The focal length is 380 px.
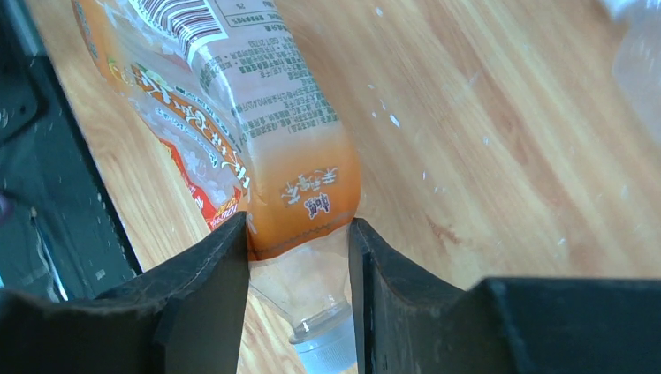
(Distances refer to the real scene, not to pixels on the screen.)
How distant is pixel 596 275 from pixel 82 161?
354mm

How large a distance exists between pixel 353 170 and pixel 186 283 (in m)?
0.069

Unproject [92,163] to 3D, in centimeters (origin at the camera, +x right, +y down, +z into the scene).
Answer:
(-18.8, -1.8, 28.9)

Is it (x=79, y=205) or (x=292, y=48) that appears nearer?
(x=292, y=48)

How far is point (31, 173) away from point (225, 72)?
0.920 ft

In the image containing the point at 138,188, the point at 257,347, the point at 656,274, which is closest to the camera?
the point at 656,274

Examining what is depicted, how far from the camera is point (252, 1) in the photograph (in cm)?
12.5

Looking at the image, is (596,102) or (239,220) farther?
(596,102)

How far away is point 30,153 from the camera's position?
11.65 inches

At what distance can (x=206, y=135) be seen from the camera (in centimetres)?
14.4

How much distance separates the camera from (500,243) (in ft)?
0.729

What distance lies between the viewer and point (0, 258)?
0.988 feet

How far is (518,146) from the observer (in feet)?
0.722

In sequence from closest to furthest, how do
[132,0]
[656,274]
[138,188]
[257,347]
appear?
[132,0]
[656,274]
[257,347]
[138,188]

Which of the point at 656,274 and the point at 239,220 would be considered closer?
the point at 239,220

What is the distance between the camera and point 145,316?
6.0 cm

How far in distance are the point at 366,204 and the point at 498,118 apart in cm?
9.2

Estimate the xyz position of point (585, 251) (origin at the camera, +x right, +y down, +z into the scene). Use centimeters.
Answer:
(13.9, 3.5, 21.3)

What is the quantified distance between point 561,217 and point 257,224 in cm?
17.9

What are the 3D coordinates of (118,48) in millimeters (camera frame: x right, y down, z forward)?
(-79, -52, 136)

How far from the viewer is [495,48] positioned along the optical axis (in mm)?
223

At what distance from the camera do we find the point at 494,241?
0.731 ft

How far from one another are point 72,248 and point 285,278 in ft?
0.805
